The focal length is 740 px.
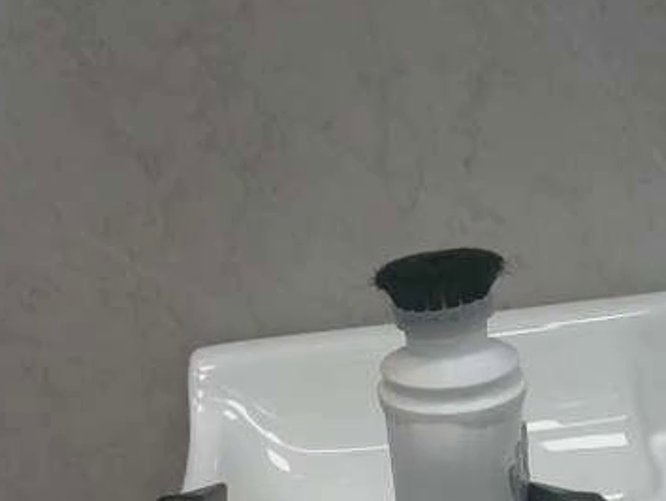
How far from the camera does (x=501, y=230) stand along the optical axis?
372 millimetres

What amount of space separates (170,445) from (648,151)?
0.942 ft

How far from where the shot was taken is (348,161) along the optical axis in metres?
0.360

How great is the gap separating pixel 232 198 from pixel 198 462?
12.5 centimetres

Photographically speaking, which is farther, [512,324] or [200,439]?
[512,324]

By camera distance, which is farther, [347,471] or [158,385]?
[158,385]

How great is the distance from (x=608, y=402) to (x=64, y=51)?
30.1cm

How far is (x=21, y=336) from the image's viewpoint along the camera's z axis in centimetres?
37.0

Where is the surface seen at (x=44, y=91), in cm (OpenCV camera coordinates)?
(-13.1, -7.1, 34.4)

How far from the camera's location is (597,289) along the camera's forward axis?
0.382m

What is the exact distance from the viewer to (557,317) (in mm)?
367

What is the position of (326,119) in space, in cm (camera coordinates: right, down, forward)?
(-0.3, -6.0, 35.4)

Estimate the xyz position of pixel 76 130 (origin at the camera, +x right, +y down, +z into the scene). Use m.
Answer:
(-0.118, -0.054, 0.349)

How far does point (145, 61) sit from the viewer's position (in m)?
0.344

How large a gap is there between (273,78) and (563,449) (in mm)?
218

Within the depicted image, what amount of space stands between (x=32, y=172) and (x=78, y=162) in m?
0.022

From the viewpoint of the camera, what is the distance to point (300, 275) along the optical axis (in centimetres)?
37.1

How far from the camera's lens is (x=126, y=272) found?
366 mm

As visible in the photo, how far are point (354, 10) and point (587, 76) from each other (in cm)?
11.4

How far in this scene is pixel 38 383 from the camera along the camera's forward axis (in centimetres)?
37.7
